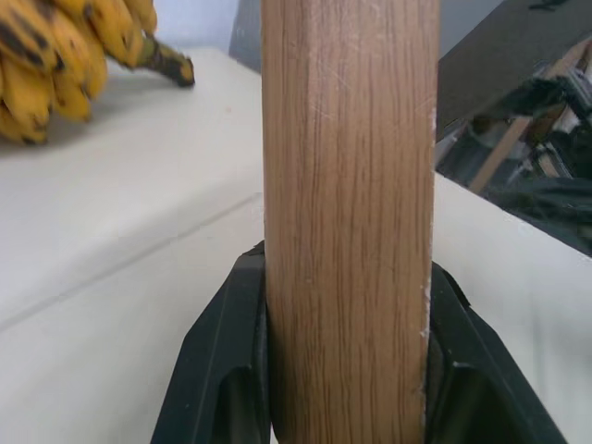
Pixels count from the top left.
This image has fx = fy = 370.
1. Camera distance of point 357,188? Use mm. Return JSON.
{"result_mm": 63}
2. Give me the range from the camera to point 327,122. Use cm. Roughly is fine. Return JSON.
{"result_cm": 6}
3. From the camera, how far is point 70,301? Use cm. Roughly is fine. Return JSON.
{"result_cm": 22}
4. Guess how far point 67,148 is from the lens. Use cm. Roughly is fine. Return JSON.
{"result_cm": 32}
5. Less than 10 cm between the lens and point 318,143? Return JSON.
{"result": true}
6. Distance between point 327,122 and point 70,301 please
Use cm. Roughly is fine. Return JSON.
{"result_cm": 22}
